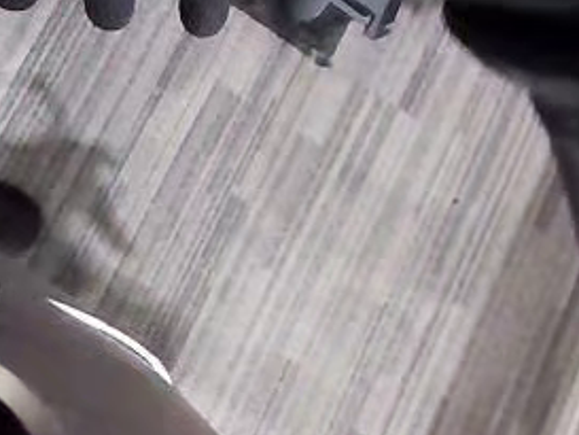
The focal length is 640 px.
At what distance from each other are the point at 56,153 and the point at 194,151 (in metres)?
0.125

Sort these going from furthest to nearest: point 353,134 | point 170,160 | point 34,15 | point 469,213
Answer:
1. point 469,213
2. point 353,134
3. point 170,160
4. point 34,15

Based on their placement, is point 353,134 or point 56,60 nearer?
point 56,60

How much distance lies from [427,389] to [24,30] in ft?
1.724

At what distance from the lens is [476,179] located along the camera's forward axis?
2.321 ft

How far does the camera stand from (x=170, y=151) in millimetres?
574

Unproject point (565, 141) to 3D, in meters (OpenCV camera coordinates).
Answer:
(0.034, -0.010, 0.088)

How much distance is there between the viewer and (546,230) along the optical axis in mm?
751

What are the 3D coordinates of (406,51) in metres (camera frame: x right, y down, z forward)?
(0.114, -0.167, 0.664)

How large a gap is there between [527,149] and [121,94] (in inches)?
17.10

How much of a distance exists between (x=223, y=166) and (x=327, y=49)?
15.5 centimetres

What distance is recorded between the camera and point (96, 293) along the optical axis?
1.817ft

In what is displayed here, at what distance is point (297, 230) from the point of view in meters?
0.629

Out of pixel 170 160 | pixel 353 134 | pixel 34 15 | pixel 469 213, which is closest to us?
pixel 34 15

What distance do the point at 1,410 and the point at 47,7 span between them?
1.553 ft

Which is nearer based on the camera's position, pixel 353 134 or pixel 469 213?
pixel 353 134

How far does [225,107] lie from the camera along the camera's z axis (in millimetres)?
592

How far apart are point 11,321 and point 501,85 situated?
645 millimetres

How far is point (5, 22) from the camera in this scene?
505mm

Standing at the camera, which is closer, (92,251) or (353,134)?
(92,251)

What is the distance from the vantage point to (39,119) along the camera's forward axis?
0.524 meters

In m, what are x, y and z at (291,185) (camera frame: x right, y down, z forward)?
(0.001, -0.031, 0.624)

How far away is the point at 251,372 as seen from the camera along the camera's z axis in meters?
0.619
